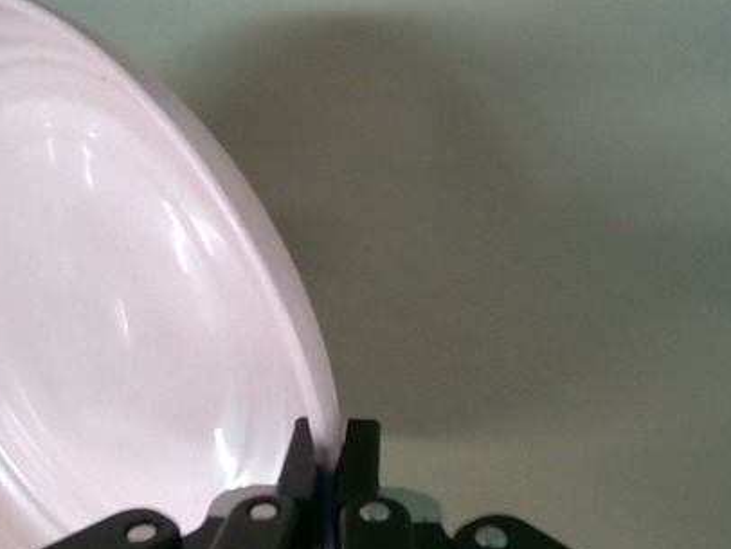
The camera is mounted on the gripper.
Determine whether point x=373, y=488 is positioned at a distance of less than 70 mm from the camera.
No.
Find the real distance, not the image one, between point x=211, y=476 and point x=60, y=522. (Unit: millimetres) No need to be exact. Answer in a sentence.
It's about 61 mm.
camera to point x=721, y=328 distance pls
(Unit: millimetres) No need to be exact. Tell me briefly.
Looks like 310 mm.
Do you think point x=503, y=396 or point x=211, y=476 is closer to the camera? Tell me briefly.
Going with point x=211, y=476.
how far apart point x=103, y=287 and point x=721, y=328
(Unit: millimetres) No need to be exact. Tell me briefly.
Somewhere around 261 mm.
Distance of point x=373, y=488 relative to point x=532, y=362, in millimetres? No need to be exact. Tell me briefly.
roughly 213 mm
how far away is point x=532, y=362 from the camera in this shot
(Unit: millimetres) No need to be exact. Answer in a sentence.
It's 332 mm away.
